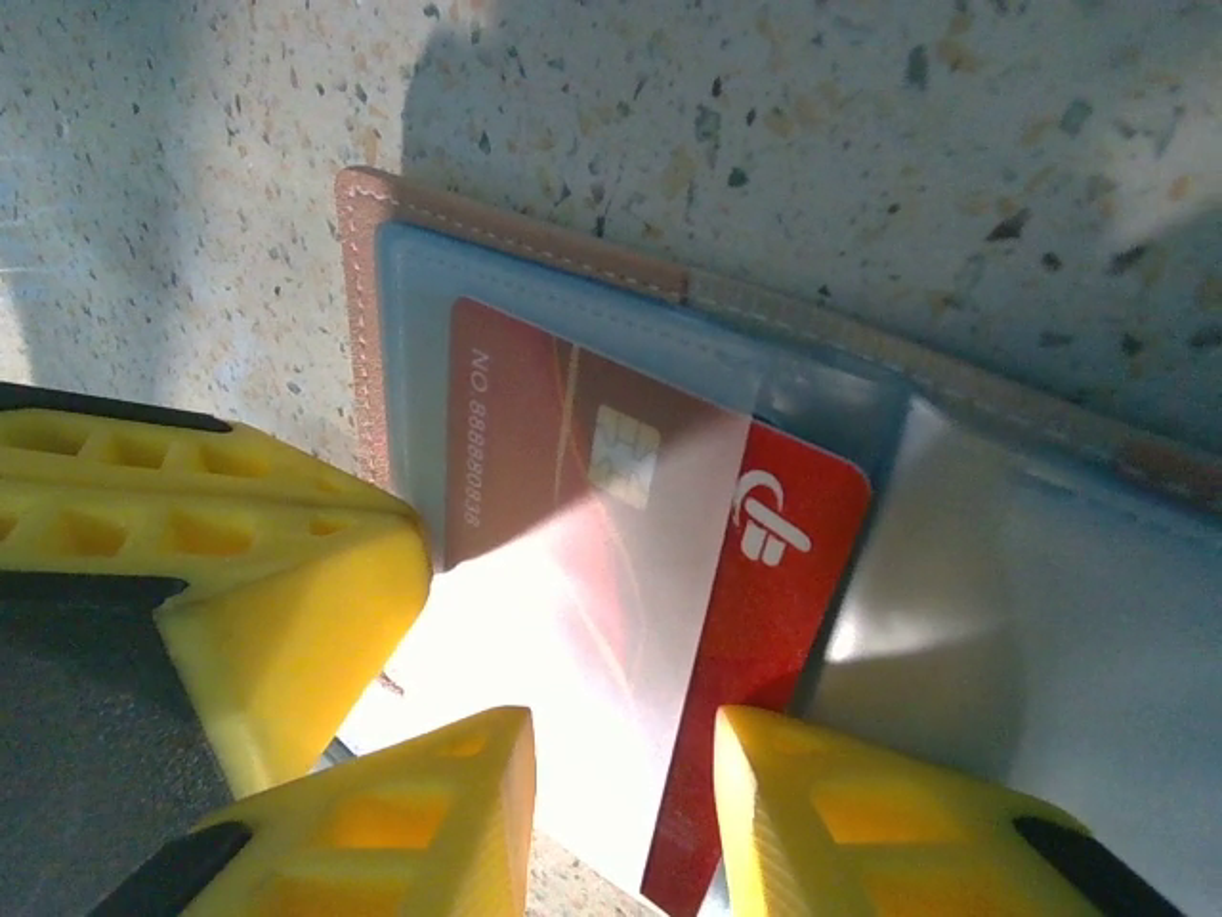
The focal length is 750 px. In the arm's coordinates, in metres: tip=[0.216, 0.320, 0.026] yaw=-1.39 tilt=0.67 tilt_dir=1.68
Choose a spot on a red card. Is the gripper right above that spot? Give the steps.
Red card: at (774, 562)
Where the gripper would land: (666, 704)
Gap right in the image ≈ 0.014 m
Gap up in the image ≈ 0.027 m
Image right, in the arm's axes = (cos(yaw), sin(yaw)) = (cos(-1.39), sin(-1.39)) = (0.180, -0.984)
Image up, in the arm's axes = (-sin(yaw), cos(yaw)) = (0.984, 0.180)
Move = gap right · image right + gap up · image up = 0.014 · (0.180, -0.984) + 0.027 · (0.984, 0.180) = (0.029, -0.009) m
Goal = tip + move = (0.216, 0.320) + (0.029, -0.009) = (0.245, 0.311) m
Length of the move = √(0.029² + (-0.009)²) = 0.030 m
Lined up (within 0.02 m)? 0.030 ≥ 0.02, so no
